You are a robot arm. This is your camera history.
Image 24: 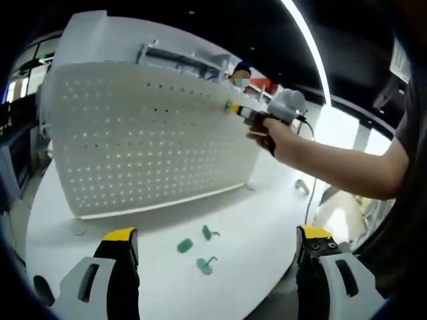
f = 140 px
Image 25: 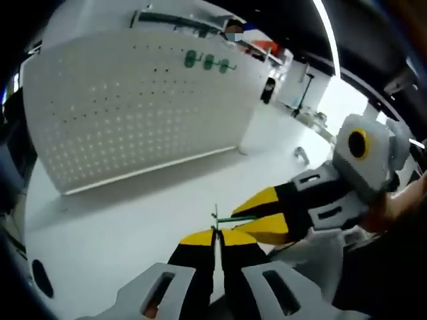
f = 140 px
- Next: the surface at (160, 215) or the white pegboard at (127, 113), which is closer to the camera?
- The white pegboard at (127, 113)
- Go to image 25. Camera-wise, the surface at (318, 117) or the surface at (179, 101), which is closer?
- The surface at (179, 101)
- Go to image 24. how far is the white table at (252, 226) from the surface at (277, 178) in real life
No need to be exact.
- Approximately 0.52 m
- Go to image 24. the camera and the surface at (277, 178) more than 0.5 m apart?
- Yes
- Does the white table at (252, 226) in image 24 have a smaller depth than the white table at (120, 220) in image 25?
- No
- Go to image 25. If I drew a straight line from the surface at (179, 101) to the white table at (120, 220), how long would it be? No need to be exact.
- Approximately 0.32 m
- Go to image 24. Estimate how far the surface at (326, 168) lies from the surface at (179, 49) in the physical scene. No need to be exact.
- Approximately 3.08 m
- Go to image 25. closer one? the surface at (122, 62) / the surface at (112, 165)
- The surface at (122, 62)
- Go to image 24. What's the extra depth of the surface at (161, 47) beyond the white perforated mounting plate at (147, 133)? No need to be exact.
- Approximately 1.19 m
